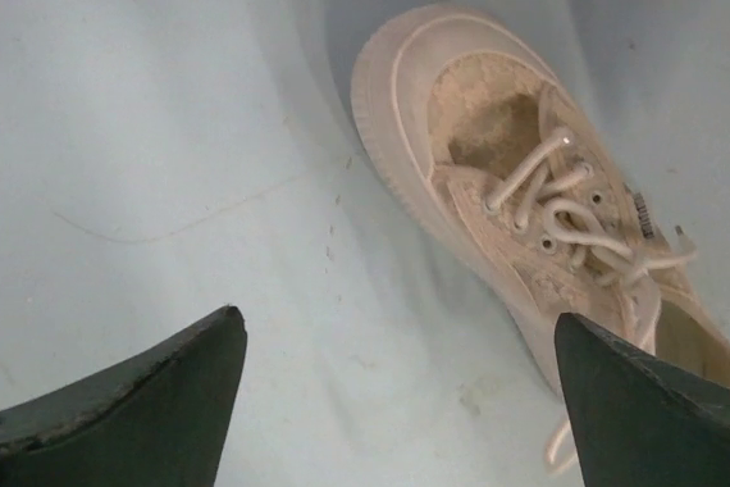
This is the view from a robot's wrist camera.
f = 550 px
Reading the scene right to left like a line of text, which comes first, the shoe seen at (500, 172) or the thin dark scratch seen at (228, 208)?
the shoe
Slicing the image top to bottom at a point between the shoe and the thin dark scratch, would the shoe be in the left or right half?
right
